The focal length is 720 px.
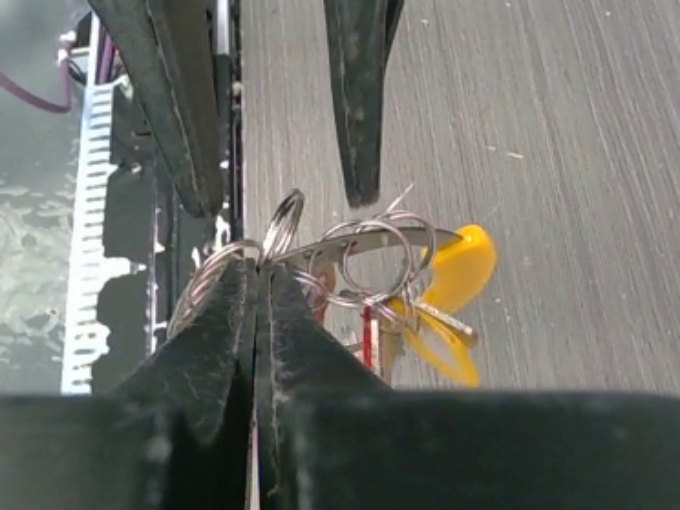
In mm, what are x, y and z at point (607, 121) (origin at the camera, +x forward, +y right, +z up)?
(519, 188, 95)

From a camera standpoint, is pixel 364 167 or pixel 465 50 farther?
pixel 465 50

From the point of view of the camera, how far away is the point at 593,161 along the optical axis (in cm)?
51.1

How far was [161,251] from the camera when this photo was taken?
1.741 ft

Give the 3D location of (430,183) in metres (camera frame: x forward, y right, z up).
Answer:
(0.522, 0.064, 0.052)

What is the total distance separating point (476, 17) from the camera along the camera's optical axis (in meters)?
0.560

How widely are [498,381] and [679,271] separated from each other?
0.135 meters

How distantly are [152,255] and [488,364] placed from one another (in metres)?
0.250

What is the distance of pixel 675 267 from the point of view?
48.2cm

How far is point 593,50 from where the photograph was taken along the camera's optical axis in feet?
1.765

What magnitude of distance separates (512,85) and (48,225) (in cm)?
37.3

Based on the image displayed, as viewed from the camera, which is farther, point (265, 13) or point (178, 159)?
point (265, 13)

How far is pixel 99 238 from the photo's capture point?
54.0 centimetres

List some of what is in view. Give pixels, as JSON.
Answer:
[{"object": "keys", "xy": [457, 265]}, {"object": "keyring", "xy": [373, 236]}]

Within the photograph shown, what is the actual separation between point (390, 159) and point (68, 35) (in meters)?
0.312

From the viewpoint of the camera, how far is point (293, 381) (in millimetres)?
86

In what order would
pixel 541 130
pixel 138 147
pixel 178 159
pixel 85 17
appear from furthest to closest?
pixel 85 17 > pixel 138 147 > pixel 541 130 > pixel 178 159

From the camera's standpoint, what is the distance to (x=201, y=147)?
13.2 cm
